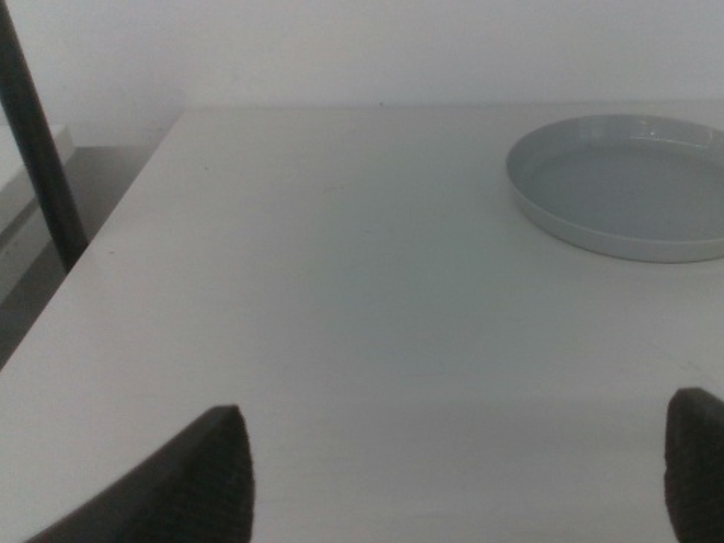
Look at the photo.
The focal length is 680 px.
**Question:** Would the grey bowl located at <649, 184> be cut away before the middle if you cropped the photo bit by bit from its right side?
A. no
B. yes
**Answer:** B. yes

**Question:** Is the grey bowl located at <649, 184>'s pixel x-coordinate greater than half the image width?
A. no
B. yes
**Answer:** B. yes

**Question:** Should a centred tool travel towards or away from the right side of the frame to grab the dark thin pole located at <27, 136>?
A. away from
B. towards
**Answer:** A. away from

